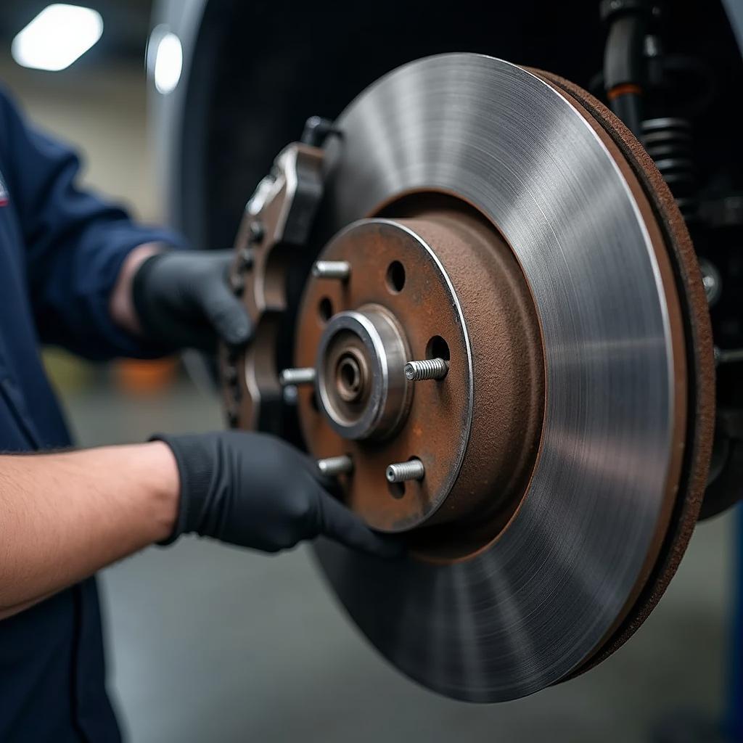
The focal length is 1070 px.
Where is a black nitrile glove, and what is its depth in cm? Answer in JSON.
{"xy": [260, 495], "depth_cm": 60.4}
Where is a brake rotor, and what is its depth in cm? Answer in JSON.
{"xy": [519, 379], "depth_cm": 51.1}
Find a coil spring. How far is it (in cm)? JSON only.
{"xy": [674, 159], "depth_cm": 59.3}
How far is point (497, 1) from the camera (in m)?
0.773
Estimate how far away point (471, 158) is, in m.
0.528
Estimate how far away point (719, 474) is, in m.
0.581
